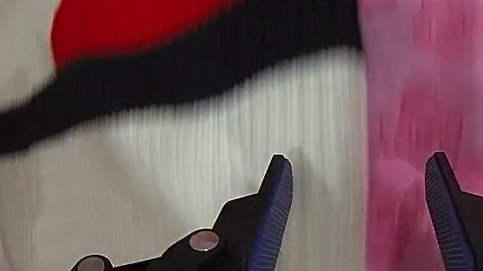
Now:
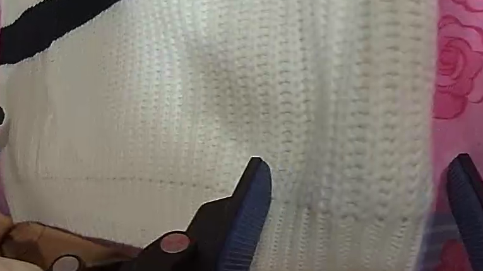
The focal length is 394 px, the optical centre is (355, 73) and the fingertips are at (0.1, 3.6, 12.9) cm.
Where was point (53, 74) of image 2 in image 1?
[34, 182]
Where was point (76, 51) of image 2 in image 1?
[55, 165]
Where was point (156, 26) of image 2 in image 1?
[121, 164]
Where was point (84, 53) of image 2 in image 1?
[63, 169]
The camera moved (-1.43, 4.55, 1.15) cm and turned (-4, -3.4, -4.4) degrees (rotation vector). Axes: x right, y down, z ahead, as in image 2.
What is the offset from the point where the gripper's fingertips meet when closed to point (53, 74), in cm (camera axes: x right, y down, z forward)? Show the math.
In image 1: (34, 182)
Lens distortion: too large to triangulate
Estimated depth ≈ 20.8 cm
Right of the camera ≈ -20.4 cm
Down from the camera ≈ 0.0 cm
Offset = (right, down, depth) - fingertips = (-20.4, 0.0, 20.8) - (0.1, 3.6, 12.9) = (-20.5, -3.6, 7.9) cm
Between the fingers? no
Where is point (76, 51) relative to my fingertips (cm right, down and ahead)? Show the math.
In image 1: (55, 165)
Lens distortion: too large to triangulate
Estimated depth ≈ 19.5 cm
Right of the camera ≈ -17.0 cm
Down from the camera ≈ -1.3 cm
Offset = (right, down, depth) - fingertips = (-17.0, -1.3, 19.5) - (0.1, 3.6, 12.9) = (-17.1, -4.9, 6.6) cm
Between the fingers? no
